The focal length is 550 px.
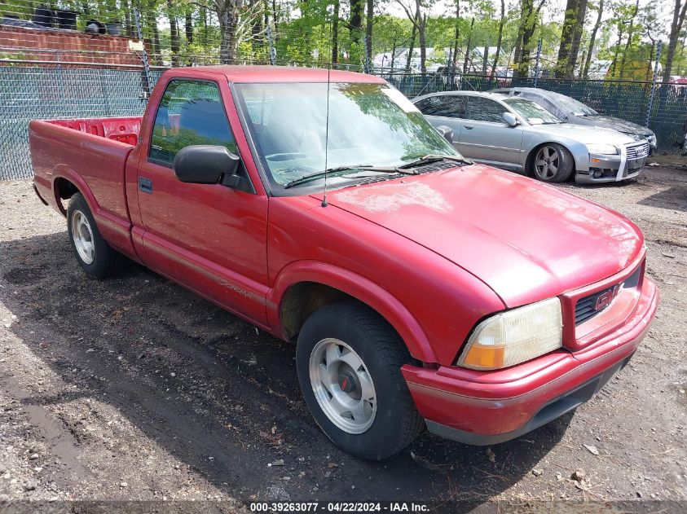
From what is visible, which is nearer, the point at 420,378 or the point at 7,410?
the point at 420,378

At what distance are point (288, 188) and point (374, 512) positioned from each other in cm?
172

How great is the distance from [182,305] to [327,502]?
2.57 metres

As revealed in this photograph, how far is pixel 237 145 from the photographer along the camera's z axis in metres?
3.24

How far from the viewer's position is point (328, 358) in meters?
2.91

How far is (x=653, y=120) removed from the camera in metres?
14.5

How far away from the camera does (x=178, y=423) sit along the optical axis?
3.14 metres

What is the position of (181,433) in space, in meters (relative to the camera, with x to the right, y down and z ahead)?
(-0.90, 0.98, 3.05)

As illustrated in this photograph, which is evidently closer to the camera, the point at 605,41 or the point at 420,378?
the point at 420,378

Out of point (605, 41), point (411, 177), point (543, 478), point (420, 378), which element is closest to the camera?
point (420, 378)

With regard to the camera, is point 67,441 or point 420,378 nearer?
point 420,378

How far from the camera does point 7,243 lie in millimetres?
6125

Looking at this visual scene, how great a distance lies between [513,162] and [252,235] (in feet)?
27.2

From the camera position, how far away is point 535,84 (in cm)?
1611

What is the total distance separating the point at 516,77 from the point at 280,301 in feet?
51.2

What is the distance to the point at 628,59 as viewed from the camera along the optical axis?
89.5 feet

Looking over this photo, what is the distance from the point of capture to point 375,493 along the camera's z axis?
8.70 feet

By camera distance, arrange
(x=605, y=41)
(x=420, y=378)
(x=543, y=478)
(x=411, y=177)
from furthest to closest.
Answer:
1. (x=605, y=41)
2. (x=411, y=177)
3. (x=543, y=478)
4. (x=420, y=378)

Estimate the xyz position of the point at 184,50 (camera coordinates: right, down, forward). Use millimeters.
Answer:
(-5913, -7671, 20547)

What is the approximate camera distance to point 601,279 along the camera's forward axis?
8.57ft

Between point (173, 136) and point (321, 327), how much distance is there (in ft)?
6.22

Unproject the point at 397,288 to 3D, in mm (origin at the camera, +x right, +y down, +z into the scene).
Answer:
(236, 140, 2428)

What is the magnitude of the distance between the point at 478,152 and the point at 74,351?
882 cm
